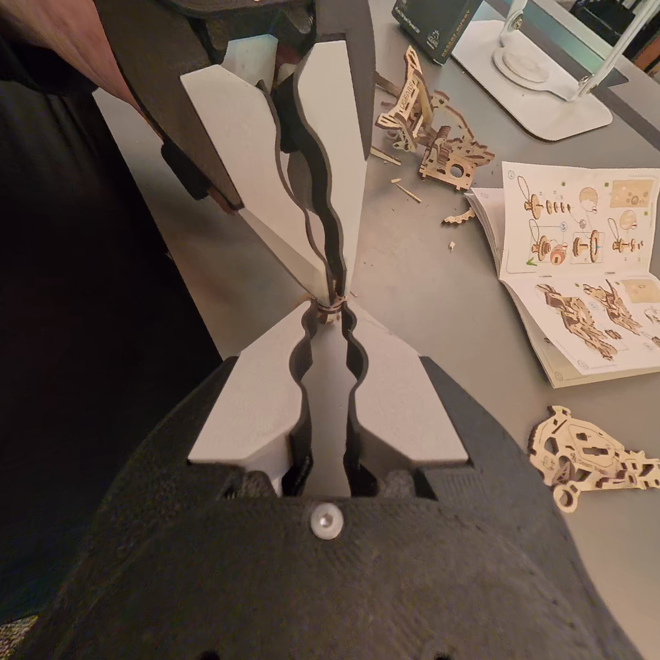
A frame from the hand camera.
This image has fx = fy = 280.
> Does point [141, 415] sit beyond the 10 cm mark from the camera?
yes
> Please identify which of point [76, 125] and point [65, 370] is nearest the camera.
point [65, 370]
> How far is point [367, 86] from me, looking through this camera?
roughly 11.3 cm
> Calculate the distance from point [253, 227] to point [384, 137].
roughly 21.8 cm
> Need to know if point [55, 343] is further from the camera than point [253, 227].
yes
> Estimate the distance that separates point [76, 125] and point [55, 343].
roughly 16.7 cm
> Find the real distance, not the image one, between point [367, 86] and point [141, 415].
roughly 20.2 cm
